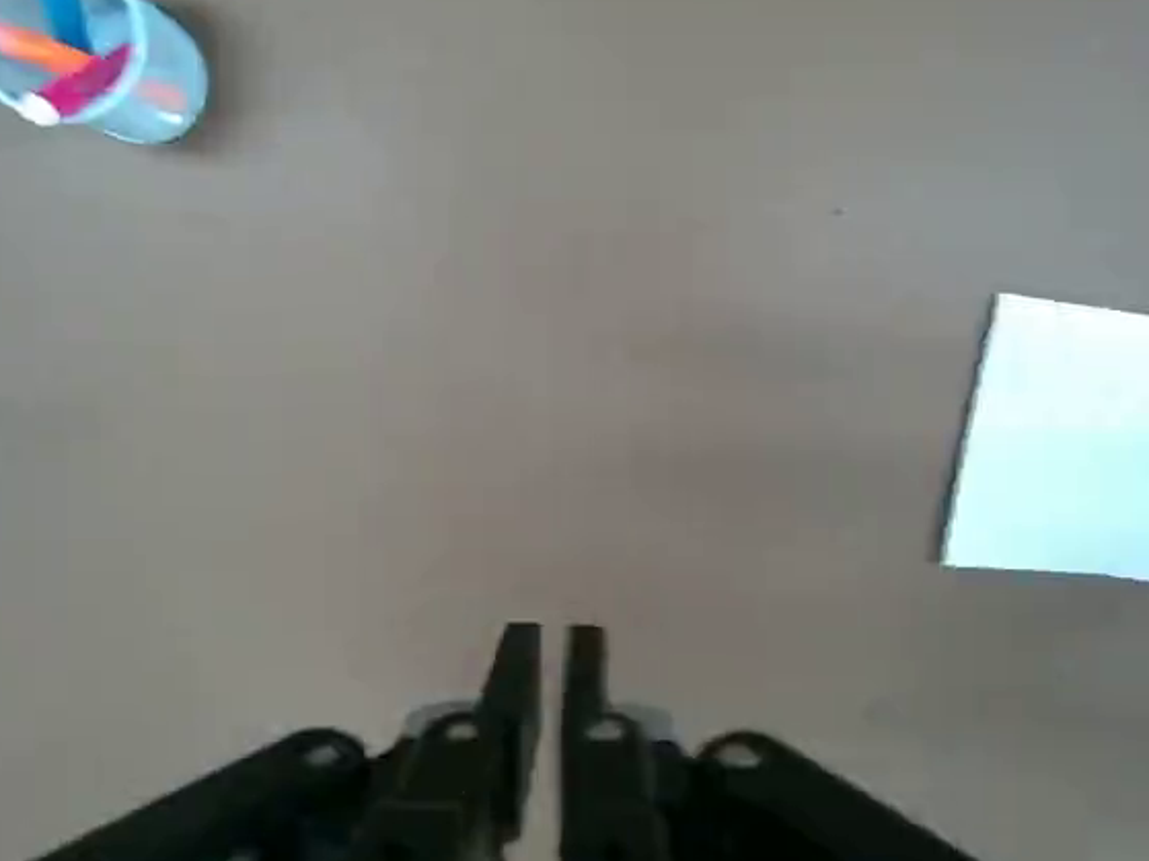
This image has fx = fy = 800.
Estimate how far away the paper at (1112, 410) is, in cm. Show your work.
True size ≈ 21.0 cm
Opposite edges: (1097, 573), (1122, 314)
Size in pixels = √((1122 - 1097)² + (573 - 314)²) = 260 px
Distance = focal length × true size / size in pixels = 800 × 21.0 / 260 = 64.6 cm
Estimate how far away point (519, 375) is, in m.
0.560
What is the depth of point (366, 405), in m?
0.554
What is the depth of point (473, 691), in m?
0.607
